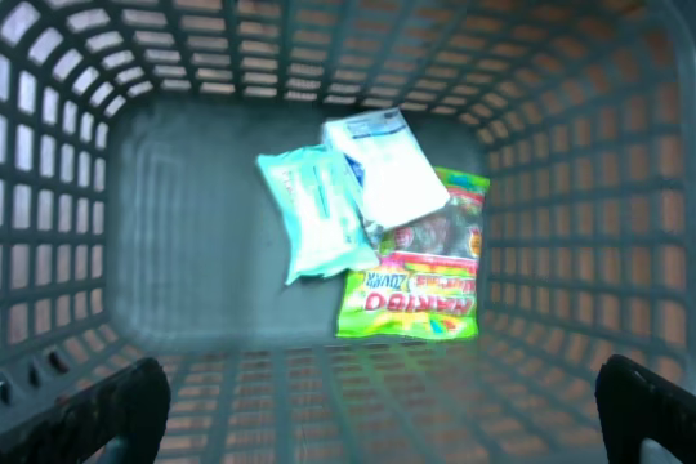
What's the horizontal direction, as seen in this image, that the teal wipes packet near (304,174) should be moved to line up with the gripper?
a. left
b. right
b.
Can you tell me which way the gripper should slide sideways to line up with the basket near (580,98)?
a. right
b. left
a.
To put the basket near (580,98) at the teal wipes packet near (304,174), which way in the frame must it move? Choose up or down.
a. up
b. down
b.
